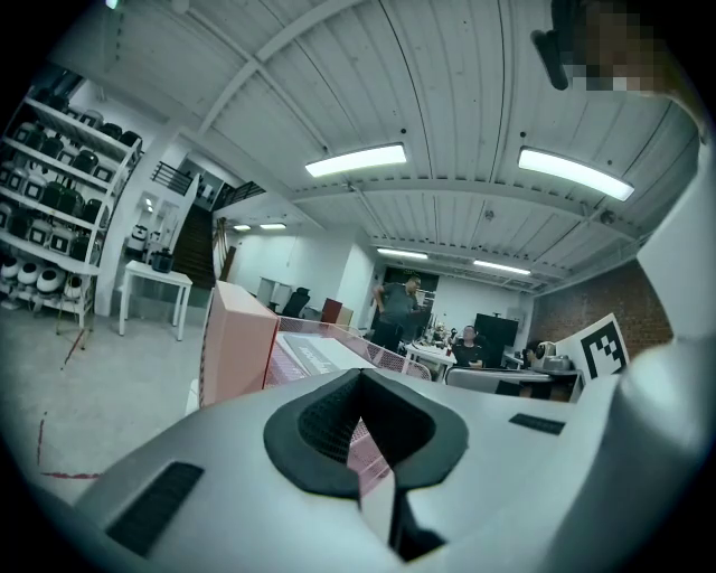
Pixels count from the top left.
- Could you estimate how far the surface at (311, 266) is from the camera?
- approx. 396.0 centimeters
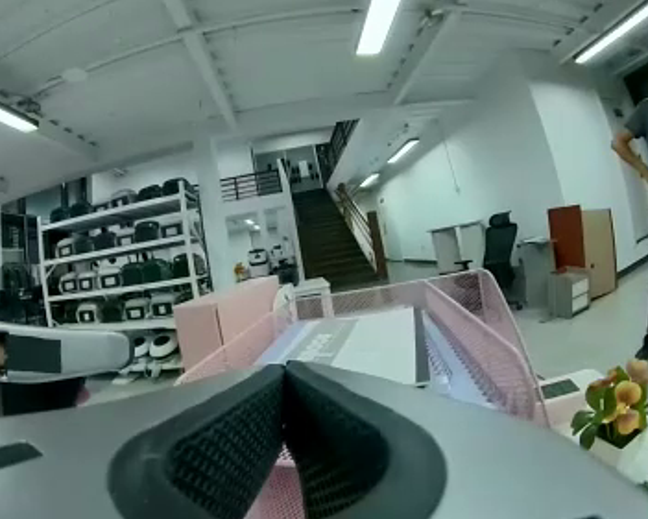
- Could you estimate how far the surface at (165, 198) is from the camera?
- approx. 249.7 centimeters
